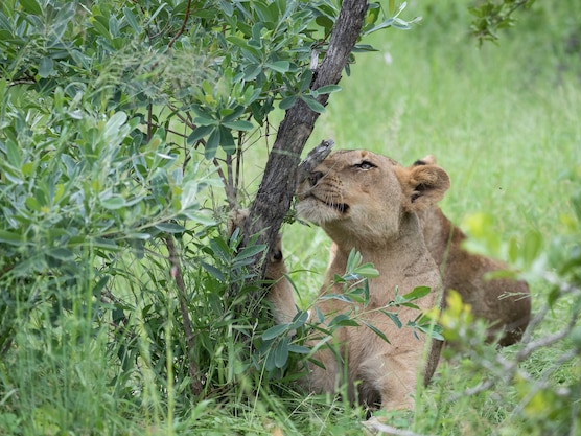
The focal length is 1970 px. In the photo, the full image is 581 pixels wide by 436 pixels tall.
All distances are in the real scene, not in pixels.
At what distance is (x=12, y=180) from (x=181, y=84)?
1046 millimetres

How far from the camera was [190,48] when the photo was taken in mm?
6703

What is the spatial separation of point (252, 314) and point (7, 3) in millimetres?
1550

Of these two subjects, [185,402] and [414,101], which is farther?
[414,101]

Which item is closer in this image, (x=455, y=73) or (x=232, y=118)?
(x=232, y=118)

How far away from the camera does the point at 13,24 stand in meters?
6.76

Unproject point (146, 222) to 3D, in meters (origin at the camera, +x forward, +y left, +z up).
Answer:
(6.19, 0.45, -0.01)

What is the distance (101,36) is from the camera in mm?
7020

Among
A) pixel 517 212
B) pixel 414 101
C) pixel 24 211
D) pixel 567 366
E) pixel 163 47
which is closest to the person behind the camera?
pixel 24 211

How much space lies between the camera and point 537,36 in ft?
69.5

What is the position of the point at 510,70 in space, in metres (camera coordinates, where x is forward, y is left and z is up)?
(20.06, -2.24, 1.50)

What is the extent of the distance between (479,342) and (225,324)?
2.27 meters

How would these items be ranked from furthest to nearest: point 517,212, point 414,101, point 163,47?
point 414,101, point 517,212, point 163,47

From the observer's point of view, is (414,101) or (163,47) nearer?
(163,47)

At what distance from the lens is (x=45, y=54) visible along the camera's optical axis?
6.95 meters

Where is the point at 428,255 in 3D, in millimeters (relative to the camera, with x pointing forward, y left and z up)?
(8781, -617, -168)

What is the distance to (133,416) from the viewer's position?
6.54 metres

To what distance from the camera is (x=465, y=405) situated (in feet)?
21.0

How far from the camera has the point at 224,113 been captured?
654 centimetres

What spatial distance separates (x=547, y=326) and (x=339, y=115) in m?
6.56

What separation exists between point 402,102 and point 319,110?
9855 mm

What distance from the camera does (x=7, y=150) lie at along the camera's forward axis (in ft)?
19.2

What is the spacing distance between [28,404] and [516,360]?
6.55 ft
